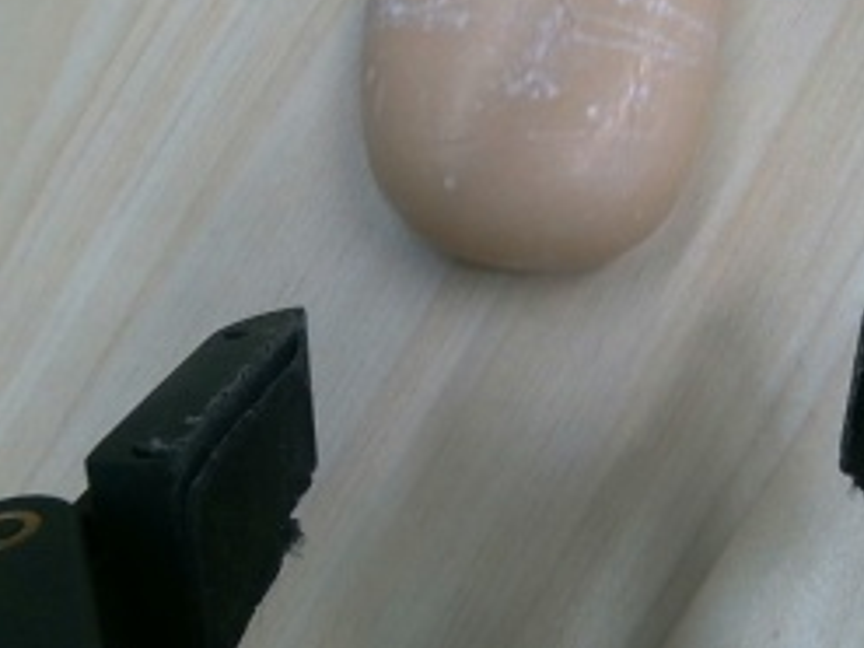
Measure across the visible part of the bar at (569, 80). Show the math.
True span ≈ 5.5 cm
Edges: (365, 80), (715, 80)
Span in the image = 715 − 365 = 350 px
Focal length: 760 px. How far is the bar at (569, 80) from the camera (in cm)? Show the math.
Depth = focal length × true span / span in the image = 760 × 5.5 / 350 = 11.9 cm
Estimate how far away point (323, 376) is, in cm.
13.7
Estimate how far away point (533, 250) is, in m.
0.119
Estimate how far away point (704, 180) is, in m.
0.138
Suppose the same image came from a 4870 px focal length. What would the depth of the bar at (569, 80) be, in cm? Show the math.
Depth = focal length × true span / span in the image = 4870 × 5.5 / 350 = 76.5 cm
